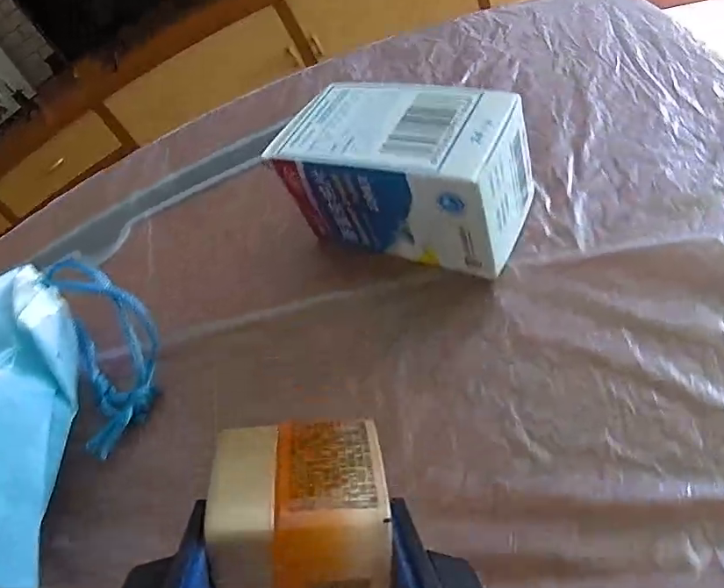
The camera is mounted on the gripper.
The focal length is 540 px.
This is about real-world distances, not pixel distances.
What is the Euclidean distance between the point at column 405, row 111 and the point at column 265, row 145? Roughly is fine.
About 116 millimeters.
What is the Euclidean distance between the point at column 421, row 247 and the point at column 498, row 56? Roughly is fine.
About 144 millimeters.
What is the Euclidean distance between the point at column 677, row 476 and the point at column 455, row 585? Roughly is fine.
About 82 millimeters.
In terms of distance to the camera, which is greater: the point at column 677, row 476 or the point at column 498, row 56?
I'd go with the point at column 498, row 56.
When you look at this picture and think about how far things are from the camera, which would you say is nearer, the point at column 421, row 247 or the point at column 75, row 85?
The point at column 421, row 247 is in front.
What margin of depth does the point at column 265, row 145 have over the point at column 455, row 585? Roughly is fine.
Approximately 190 millimeters.
What's the range from the camera to the point at column 405, row 111? Roughly is fine.
It's roughly 175 millimeters from the lens.
